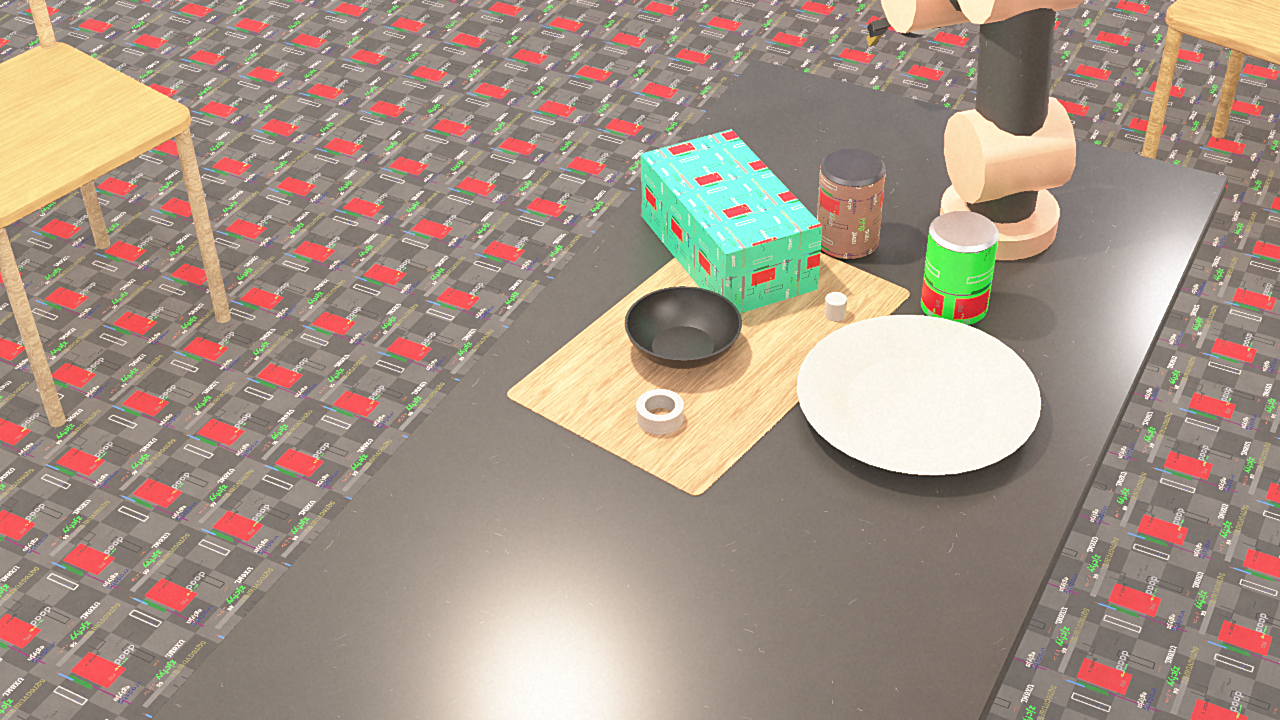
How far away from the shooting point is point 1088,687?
8.356 feet

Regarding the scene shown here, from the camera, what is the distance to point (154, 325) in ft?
10.635

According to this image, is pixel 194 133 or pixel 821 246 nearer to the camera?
pixel 821 246

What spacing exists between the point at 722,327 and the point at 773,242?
10.8 centimetres

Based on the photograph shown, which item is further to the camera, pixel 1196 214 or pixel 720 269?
pixel 1196 214

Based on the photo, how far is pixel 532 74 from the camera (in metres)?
3.931

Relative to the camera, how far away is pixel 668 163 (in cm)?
195.6

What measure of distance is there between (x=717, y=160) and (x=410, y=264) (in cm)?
152.2

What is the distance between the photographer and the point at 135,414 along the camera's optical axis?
3.047m

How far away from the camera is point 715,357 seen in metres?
1.783

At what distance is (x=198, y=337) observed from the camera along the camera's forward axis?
321.2cm

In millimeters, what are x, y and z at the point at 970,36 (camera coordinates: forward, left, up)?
(4036, -789, 773)

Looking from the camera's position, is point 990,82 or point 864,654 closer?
point 864,654

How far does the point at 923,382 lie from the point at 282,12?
9.203 ft

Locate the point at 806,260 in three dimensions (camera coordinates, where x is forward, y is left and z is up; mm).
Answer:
(1881, -185, 111)

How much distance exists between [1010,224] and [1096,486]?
105.2 cm

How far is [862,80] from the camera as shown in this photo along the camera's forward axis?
3.890 meters
